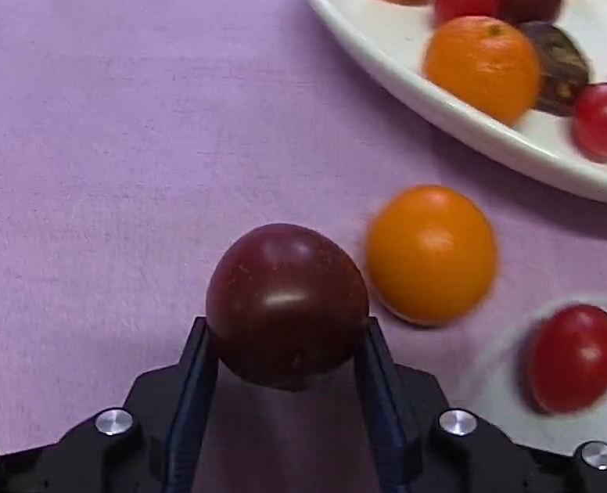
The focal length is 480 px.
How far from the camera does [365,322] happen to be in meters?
0.11

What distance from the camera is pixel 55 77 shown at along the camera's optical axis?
179mm

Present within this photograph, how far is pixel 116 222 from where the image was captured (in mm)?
148

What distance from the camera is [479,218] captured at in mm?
123

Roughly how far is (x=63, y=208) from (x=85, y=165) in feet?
0.06

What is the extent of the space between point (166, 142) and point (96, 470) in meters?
0.12

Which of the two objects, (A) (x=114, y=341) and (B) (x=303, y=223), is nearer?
(A) (x=114, y=341)

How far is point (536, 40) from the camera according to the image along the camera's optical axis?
0.543 feet

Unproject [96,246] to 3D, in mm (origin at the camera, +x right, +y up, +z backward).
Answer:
(-66, -1, -144)

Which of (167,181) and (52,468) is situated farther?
(167,181)

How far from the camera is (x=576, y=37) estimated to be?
0.703ft

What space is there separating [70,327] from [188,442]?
0.226 feet

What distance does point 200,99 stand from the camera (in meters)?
0.18

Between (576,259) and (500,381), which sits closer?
(500,381)

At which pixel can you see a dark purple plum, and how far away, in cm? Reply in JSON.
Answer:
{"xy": [286, 305], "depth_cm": 10.0}

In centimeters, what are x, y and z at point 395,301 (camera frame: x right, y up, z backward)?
(2.4, -1.5, -12.5)

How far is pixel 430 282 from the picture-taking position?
11.9 cm

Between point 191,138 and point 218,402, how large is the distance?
9.3 centimetres
